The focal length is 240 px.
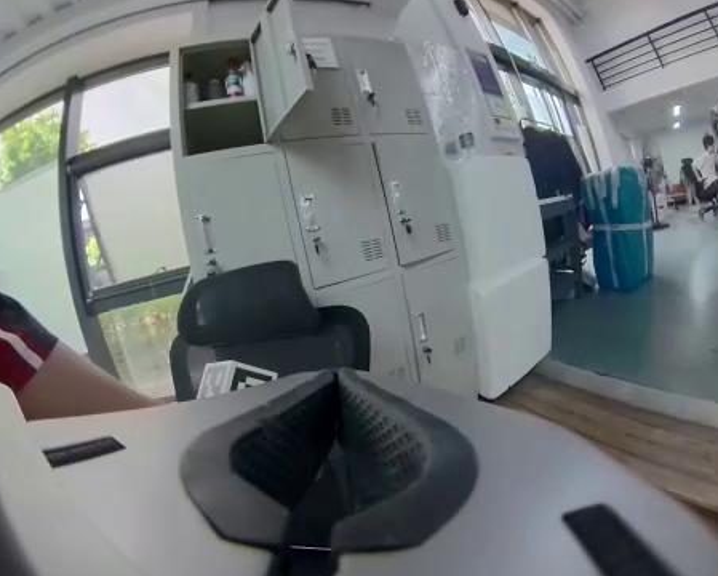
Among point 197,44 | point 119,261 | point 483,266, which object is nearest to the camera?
point 197,44

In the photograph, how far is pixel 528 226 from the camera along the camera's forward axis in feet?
3.352

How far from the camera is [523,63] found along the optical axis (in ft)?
7.383

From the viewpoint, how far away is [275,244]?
2.138 feet

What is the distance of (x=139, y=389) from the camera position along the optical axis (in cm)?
116.5

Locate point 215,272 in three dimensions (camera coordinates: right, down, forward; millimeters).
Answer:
(-393, -33, 596)

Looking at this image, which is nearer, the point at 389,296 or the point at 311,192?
the point at 311,192

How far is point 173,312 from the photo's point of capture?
1.205 metres

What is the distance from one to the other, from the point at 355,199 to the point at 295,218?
205 mm

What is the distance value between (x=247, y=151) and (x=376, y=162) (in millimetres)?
419

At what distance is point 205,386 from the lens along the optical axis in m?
0.270

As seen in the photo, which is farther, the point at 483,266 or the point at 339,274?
the point at 483,266

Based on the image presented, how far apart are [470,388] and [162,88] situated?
248.9 centimetres

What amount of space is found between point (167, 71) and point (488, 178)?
209.4cm

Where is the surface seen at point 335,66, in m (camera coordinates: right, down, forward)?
(-0.069, -0.779, 0.645)

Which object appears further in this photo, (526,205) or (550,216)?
(550,216)

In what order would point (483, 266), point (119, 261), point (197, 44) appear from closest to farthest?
point (197, 44) → point (483, 266) → point (119, 261)

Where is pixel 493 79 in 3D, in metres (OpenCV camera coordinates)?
(1.272, -1.811, 1.575)

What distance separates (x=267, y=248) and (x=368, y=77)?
73.2cm

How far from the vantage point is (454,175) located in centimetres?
87.1

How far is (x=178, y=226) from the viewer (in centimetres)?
119.7

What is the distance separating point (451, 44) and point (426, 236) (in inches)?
77.99

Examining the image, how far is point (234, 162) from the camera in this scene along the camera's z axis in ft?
1.893
